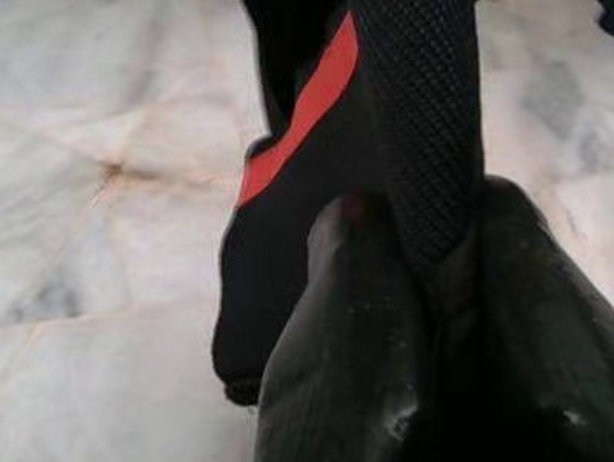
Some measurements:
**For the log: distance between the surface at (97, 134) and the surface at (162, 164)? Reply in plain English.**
The actual distance between the surface at (97, 134) and the surface at (162, 164) is close to 129 mm.

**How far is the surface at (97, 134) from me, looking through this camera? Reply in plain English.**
Measured from the camera, the surface at (97, 134) is 1032 mm away.

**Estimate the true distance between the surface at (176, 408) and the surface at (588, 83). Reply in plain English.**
The distance of the surface at (176, 408) from the surface at (588, 83) is about 848 mm.

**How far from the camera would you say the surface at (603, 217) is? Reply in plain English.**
From the viewpoint of this photo, the surface at (603, 217) is 903 mm away.

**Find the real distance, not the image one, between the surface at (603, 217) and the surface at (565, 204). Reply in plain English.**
Straight-line distance, the surface at (603, 217) to the surface at (565, 204): 59 mm.

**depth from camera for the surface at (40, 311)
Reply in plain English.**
Measured from the camera, the surface at (40, 311) is 874 mm away.

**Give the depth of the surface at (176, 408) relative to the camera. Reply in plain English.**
Relative to the camera, the surface at (176, 408) sits at a depth of 795 mm.

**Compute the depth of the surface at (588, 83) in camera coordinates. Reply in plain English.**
The scene depth at the surface at (588, 83) is 1046 mm.

